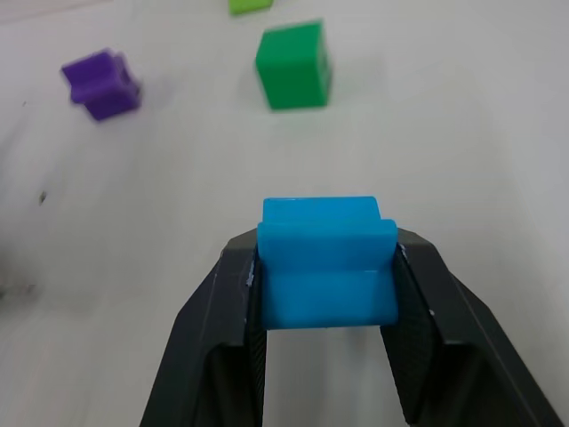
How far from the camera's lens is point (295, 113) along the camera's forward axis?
6.66 inches

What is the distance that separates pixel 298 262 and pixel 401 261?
0.022m

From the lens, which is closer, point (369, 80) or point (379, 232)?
point (379, 232)

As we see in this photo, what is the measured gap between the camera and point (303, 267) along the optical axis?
0.078 m

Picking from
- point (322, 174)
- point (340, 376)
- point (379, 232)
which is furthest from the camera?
point (322, 174)

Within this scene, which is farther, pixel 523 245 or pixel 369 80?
pixel 369 80

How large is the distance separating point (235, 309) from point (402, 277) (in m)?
0.035

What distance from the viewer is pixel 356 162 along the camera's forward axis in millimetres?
143

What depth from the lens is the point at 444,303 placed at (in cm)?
6.2

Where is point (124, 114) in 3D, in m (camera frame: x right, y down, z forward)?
(-0.097, -0.059, 0.210)

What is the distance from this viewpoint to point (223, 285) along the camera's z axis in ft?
0.218

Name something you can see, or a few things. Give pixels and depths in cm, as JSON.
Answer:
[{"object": "blue block", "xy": [327, 258], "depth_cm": 7.7}]

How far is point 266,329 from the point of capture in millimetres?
74

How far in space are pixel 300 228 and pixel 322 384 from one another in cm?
4.9

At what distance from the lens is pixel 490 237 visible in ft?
0.365

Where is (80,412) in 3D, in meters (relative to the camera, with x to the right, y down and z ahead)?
(-0.065, 0.064, 0.109)

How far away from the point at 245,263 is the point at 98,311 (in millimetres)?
90

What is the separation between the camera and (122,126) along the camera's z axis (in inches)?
7.99
